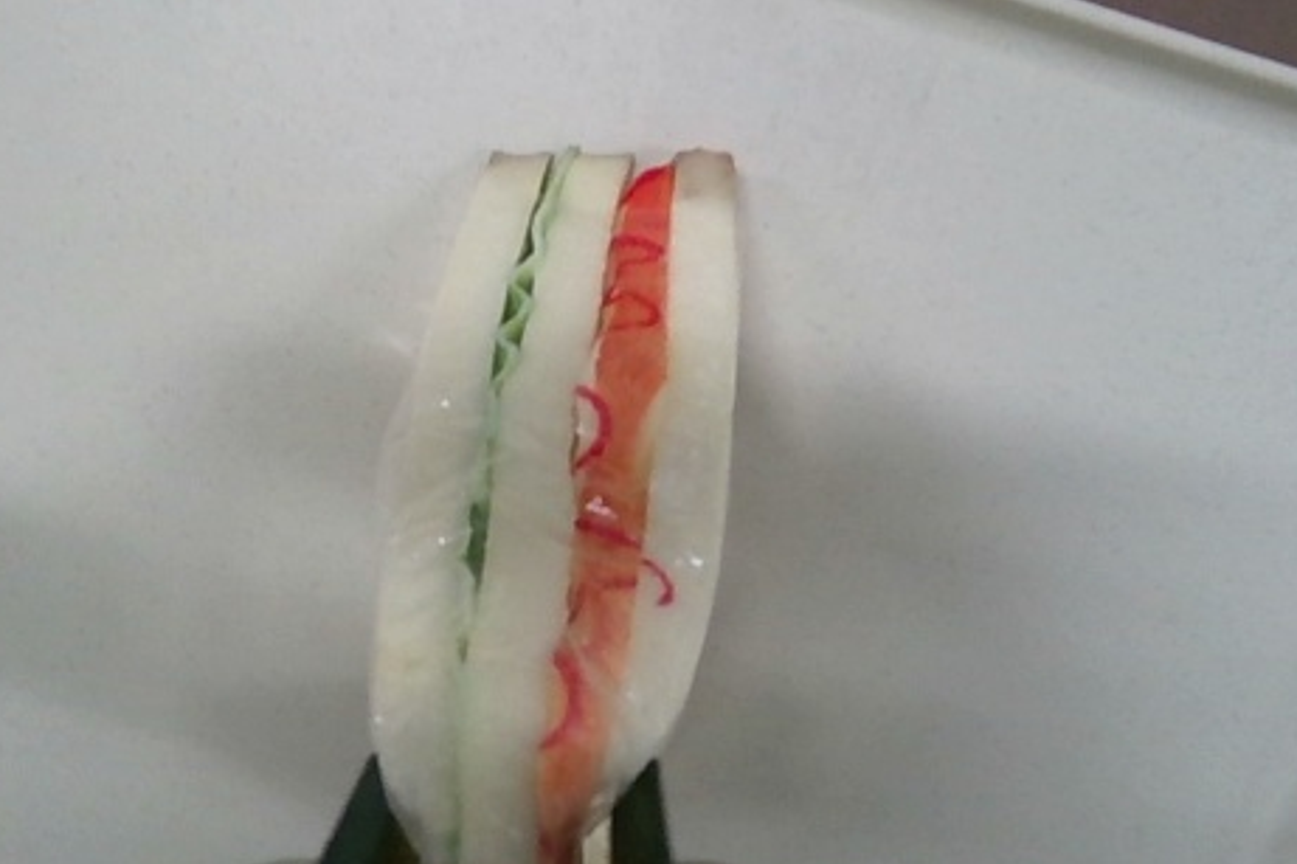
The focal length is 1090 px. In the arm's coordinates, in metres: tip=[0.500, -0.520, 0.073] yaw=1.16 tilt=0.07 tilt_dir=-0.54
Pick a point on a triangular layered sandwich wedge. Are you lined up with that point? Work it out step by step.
Triangular layered sandwich wedge: pixel (558, 586)
Where the gripper would land: (517, 811)
Error right in the picture ≈ 0.007 m
Error up in the picture ≈ 0.041 m
Picture right, in the arm's axes = (cos(yaw), sin(yaw)) = (cos(1.16), sin(1.16)) = (0.399, 0.917)
Picture up, in the arm's axes = (-sin(yaw), cos(yaw)) = (-0.917, 0.399)
Move = error right * picture right + error up * picture up = 0.007 * (0.399, 0.917) + 0.041 * (-0.917, 0.399) = (-0.035, 0.023) m
Target = tip + move = (0.500, -0.520) + (-0.035, 0.023) = (0.465, -0.497) m
Distance to move = sqrt((-0.035)^2 + 0.023^2) = 0.042 m
Lined up (within 0.02 m)? 0.042 >= 0.02, so no
